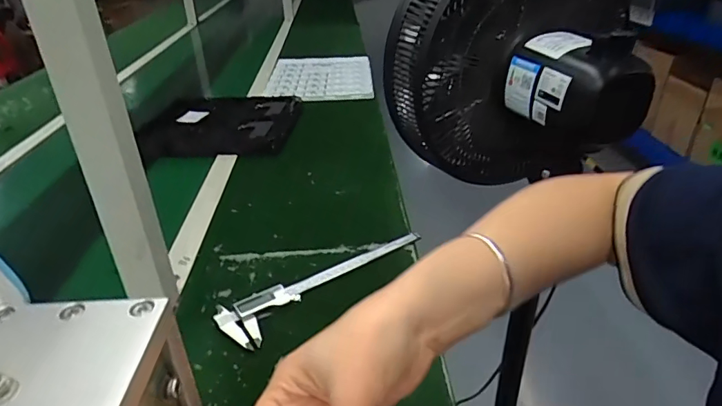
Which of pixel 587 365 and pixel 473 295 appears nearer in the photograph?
pixel 473 295

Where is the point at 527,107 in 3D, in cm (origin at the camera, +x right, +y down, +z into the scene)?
(19.7, -11.3, 57.1)

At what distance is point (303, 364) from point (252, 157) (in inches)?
27.32

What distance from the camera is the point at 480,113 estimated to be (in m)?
0.608

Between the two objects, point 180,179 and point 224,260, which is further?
point 180,179

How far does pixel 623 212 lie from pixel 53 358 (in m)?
0.356

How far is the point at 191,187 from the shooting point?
0.914m

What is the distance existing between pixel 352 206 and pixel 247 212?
165mm

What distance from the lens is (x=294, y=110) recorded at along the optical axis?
109.0 centimetres

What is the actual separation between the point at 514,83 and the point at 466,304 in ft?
1.211

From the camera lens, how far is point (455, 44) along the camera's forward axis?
639mm

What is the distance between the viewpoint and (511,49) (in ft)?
2.045

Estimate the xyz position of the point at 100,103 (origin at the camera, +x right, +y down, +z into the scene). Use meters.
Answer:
(-0.232, -0.089, 0.429)

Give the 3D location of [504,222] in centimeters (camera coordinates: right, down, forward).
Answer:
(10.7, 1.5, 36.0)

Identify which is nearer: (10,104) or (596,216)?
(596,216)

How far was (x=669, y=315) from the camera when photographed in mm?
325

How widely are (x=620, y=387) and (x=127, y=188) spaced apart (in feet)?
4.910

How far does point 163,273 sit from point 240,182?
312 millimetres

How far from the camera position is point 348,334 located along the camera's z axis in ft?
0.850

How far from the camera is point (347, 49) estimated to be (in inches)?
84.48

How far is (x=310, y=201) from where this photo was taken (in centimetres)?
78.0

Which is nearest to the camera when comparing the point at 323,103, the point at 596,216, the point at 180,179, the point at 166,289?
the point at 596,216

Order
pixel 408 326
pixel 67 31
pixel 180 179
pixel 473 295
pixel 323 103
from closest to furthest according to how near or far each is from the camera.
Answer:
pixel 408 326 → pixel 473 295 → pixel 67 31 → pixel 180 179 → pixel 323 103
